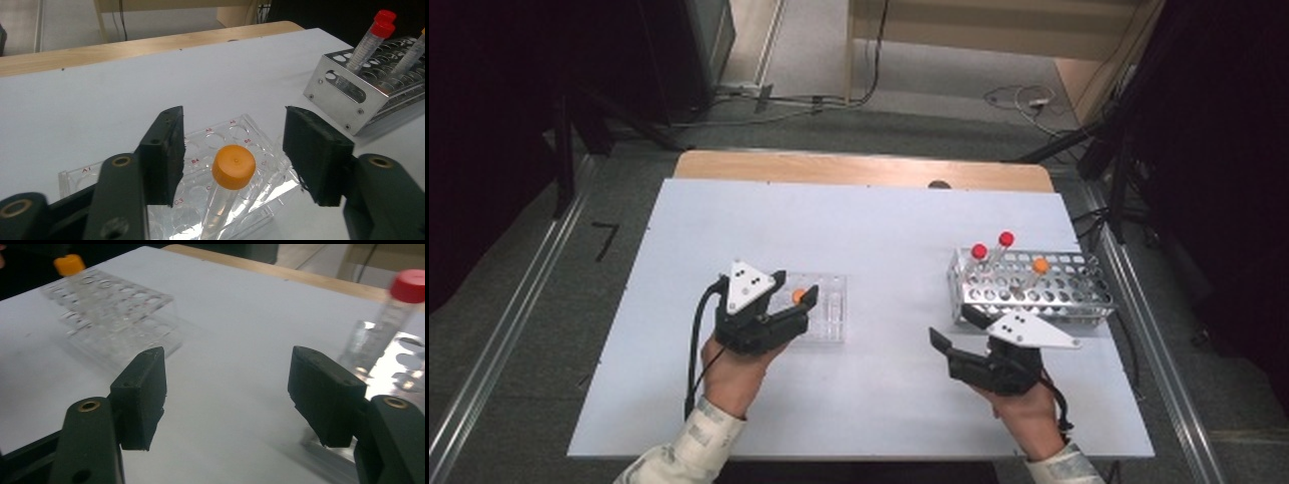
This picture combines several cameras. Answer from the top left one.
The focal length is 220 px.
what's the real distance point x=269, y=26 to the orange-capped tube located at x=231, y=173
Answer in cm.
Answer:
59.0 cm.
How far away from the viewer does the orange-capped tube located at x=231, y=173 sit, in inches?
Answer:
4.0 in.
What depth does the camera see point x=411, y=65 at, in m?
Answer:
0.306 m.
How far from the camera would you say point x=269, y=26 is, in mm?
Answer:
597 mm.
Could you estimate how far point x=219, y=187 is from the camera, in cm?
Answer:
11.3 cm.
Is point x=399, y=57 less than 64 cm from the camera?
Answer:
Yes.
